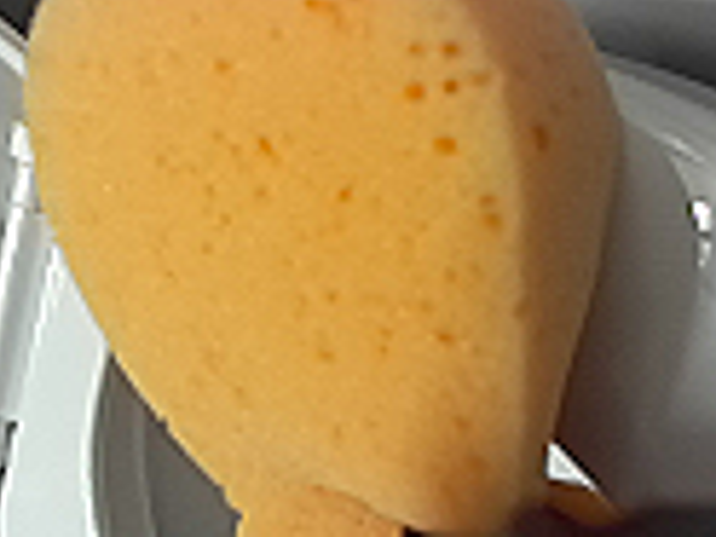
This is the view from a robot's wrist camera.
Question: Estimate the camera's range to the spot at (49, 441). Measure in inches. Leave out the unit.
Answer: 11.4

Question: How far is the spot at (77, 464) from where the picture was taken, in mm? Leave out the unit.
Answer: 276

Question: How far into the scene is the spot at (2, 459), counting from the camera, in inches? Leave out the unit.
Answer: 12.2

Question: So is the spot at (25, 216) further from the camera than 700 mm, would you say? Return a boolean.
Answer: False

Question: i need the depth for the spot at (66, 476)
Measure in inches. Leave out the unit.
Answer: 11.0

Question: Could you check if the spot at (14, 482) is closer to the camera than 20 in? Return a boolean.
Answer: True

